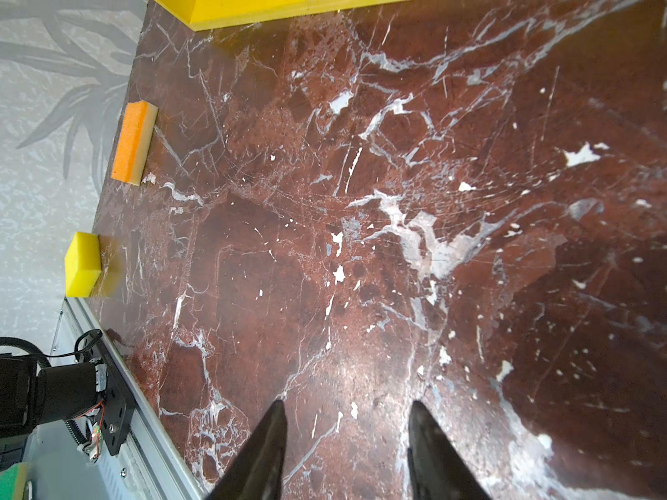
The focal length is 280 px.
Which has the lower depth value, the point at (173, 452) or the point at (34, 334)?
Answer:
the point at (173, 452)
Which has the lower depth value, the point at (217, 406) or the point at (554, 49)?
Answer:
the point at (554, 49)
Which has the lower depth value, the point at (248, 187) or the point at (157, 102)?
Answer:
the point at (248, 187)
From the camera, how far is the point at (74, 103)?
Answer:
approximately 0.552 m
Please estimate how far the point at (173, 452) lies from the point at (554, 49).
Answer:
approximately 0.424 m
